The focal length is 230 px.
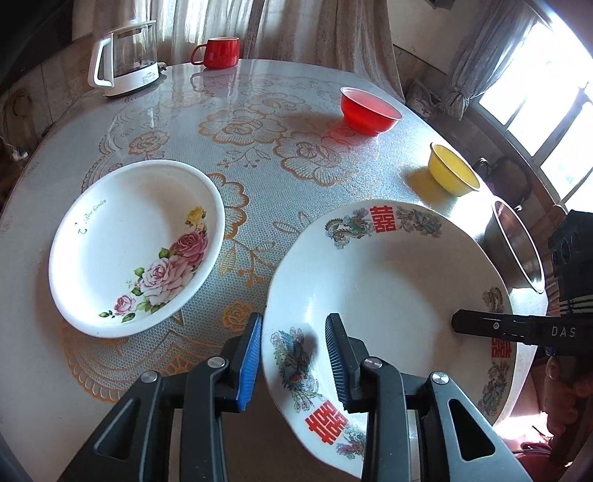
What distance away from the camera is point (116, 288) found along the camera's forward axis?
125mm

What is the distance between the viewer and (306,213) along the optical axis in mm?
203

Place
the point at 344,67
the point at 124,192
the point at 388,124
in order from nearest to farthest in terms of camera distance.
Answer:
the point at 124,192, the point at 388,124, the point at 344,67

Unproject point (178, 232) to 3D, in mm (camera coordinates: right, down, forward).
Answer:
(-89, -20, 158)

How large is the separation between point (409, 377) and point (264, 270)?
0.121 meters

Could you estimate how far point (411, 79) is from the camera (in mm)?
1713

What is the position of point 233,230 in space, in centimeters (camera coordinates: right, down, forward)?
(-4.9, -2.2, 17.6)

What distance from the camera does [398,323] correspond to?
0.150 meters

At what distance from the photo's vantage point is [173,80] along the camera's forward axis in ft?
1.076

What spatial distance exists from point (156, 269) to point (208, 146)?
0.525ft

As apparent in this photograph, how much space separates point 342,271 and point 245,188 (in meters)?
0.119

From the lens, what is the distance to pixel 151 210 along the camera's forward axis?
6.36 inches

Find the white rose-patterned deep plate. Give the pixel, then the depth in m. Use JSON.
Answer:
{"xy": [137, 248], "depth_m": 0.144}

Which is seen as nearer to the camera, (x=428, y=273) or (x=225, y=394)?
(x=225, y=394)

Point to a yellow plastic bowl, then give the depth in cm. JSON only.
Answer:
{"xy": [452, 174], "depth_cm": 26.2}

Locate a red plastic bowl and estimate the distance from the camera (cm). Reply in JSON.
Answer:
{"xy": [369, 111], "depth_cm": 26.8}

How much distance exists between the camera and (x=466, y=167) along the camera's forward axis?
1.013 ft

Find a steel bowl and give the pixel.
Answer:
(515, 248)

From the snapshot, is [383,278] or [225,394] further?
[383,278]

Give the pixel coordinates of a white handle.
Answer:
(97, 62)

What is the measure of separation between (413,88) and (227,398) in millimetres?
2890

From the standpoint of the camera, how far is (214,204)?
0.152 metres
